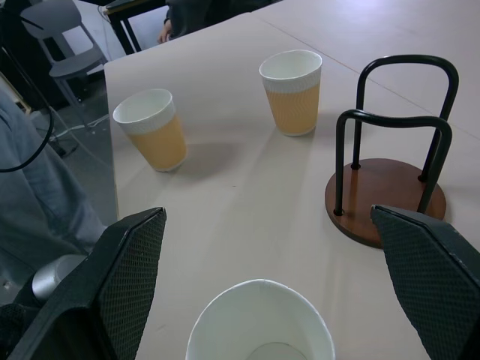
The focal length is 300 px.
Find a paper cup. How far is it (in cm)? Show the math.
Pixel: (290, 70)
Endpoints: (291, 51), (291, 135)
Size in pixels = 135 - 51 = 84 px
True size ≈ 10.2 cm
Depth = focal length * true size / size in pixels = 300 * 10.2 / 84 = 36.4 cm
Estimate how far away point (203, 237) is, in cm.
29.9
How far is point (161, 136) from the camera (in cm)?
34.8
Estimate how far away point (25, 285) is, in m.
0.427
